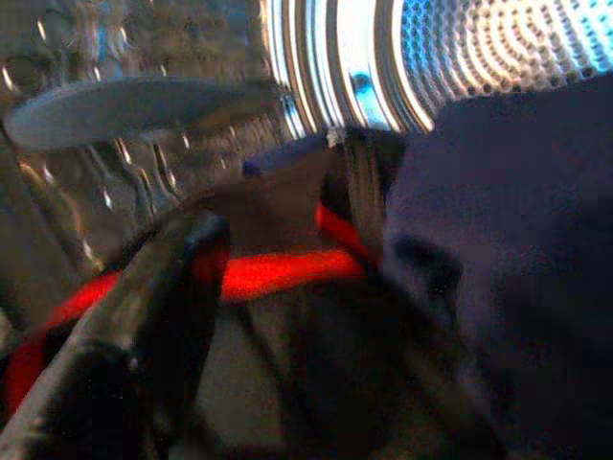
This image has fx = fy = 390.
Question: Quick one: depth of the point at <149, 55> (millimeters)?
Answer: approximately 363 millimeters

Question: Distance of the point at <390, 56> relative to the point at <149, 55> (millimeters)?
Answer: approximately 268 millimeters

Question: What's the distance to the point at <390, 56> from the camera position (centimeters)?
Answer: approximately 45.9 centimeters

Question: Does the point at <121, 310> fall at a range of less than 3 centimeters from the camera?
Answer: no

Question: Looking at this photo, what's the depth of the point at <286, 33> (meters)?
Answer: approximately 0.463 meters

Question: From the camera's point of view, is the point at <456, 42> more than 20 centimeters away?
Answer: yes

